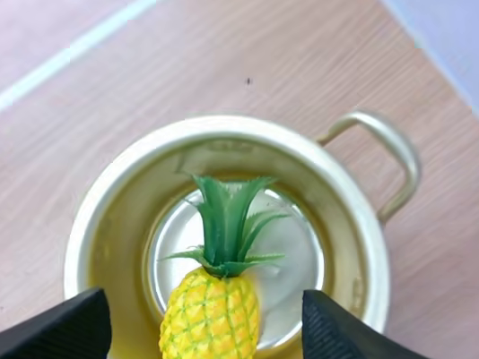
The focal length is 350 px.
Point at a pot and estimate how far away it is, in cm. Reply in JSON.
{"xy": [157, 218], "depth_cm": 21.4}
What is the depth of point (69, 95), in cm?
26.4
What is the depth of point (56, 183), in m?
0.258
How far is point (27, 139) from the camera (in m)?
0.265
